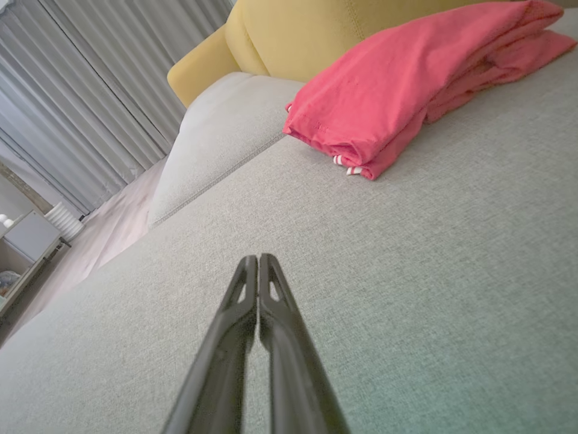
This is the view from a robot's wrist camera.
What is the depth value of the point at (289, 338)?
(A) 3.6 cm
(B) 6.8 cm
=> B
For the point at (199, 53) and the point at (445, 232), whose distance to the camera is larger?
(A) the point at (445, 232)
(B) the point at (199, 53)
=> B
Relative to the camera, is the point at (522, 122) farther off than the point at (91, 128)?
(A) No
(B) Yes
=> A
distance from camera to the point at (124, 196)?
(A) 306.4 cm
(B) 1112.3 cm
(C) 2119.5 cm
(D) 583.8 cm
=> A
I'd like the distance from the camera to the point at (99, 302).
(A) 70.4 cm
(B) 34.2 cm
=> B
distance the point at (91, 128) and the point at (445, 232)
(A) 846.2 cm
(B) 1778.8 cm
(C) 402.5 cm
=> C
